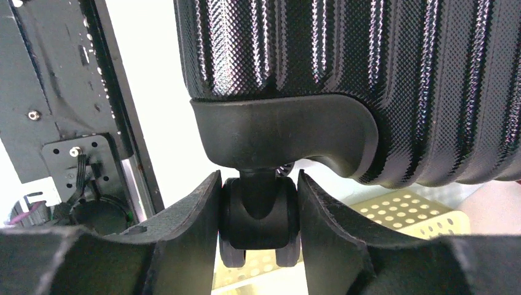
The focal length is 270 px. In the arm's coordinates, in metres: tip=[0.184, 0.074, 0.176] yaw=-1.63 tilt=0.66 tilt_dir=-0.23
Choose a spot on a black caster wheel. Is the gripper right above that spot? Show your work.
Black caster wheel: at (260, 215)
Where the gripper would land: (259, 177)
Offset right in the picture: about -0.004 m
Offset up in the picture: about -0.004 m
Picture right, in the arm's axes = (cos(yaw), sin(yaw)) = (cos(-1.63), sin(-1.63)) = (-0.059, -0.998)
Picture up, in the arm's axes = (-sin(yaw), cos(yaw)) = (0.998, -0.059)
Move = offset right * picture right + offset up * picture up = -0.004 * (-0.059, -0.998) + (-0.004) * (0.998, -0.059) = (-0.004, 0.004) m
Target = tip + move = (0.184, 0.074) + (-0.004, 0.004) = (0.180, 0.078) m
Distance to move = sqrt((-0.004)^2 + 0.004^2) = 0.006 m
Lined up (within 0.02 m)? 0.006 < 0.02, so yes
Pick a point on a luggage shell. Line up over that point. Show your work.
Luggage shell: at (368, 74)
Where the gripper would land: (259, 177)
Offset right in the picture: about 0.034 m
Offset up in the picture: about 0.055 m
Picture right, in the arm's axes = (cos(yaw), sin(yaw)) = (cos(-1.63), sin(-1.63)) = (-0.059, -0.998)
Picture up, in the arm's axes = (-sin(yaw), cos(yaw)) = (0.998, -0.059)
Move = offset right * picture right + offset up * picture up = 0.034 * (-0.059, -0.998) + 0.055 * (0.998, -0.059) = (0.053, -0.037) m
Target = tip + move = (0.184, 0.074) + (0.053, -0.037) = (0.237, 0.037) m
Distance to move = sqrt(0.053^2 + (-0.037)^2) = 0.065 m
Lined up before moving (within 0.02 m)? 0.065 >= 0.02, so no
